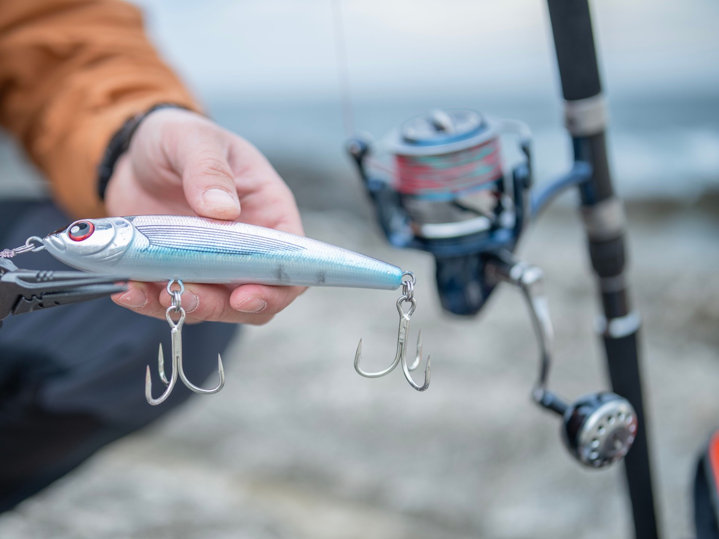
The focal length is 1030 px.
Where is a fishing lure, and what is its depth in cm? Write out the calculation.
Pixel: (225, 264)
Opposite edges: (31, 238), (412, 302)
Apparent span = sqrt((412 - 31)^2 + (302 - 238)^2) = 386 px
Actual span: about 17.5 cm
Depth = focal length * actual span / apparent span = 1030 * 17.5 / 386 = 46.7 cm
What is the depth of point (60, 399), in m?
0.641
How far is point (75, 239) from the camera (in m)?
0.452
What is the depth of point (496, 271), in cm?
57.4
